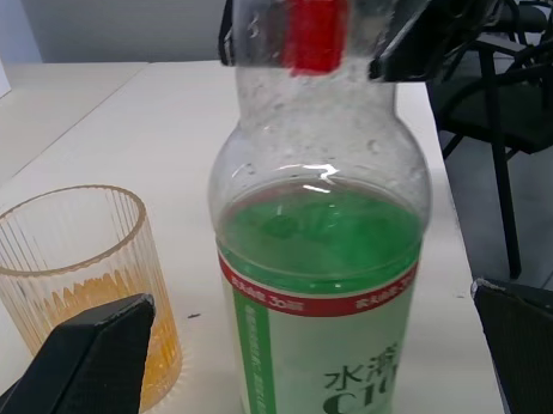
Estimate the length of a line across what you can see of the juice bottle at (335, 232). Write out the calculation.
Physical span ≈ 6.1 cm
Endpoints: (216, 232), (423, 232)
Apparent span = 423 - 216 = 207 px
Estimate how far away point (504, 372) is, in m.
0.090
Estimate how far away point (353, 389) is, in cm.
15.6
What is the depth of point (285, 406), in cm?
16.3
